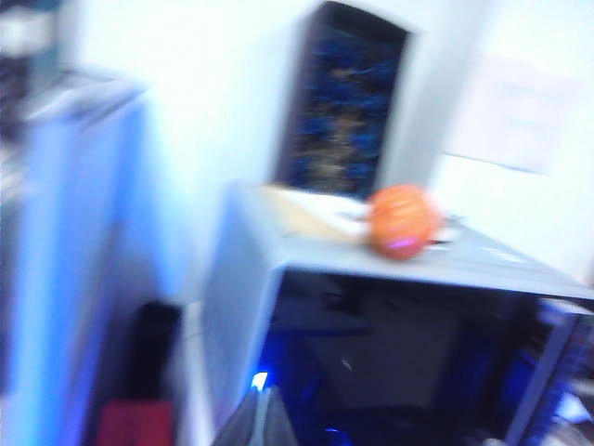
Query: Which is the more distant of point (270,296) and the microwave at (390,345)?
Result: The microwave at (390,345).
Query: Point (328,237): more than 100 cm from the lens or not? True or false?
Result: False.
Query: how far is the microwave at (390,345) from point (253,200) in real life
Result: ~23.8 cm.
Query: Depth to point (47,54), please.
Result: ~75.2 cm.
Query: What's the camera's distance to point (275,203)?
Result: ~53.9 cm.
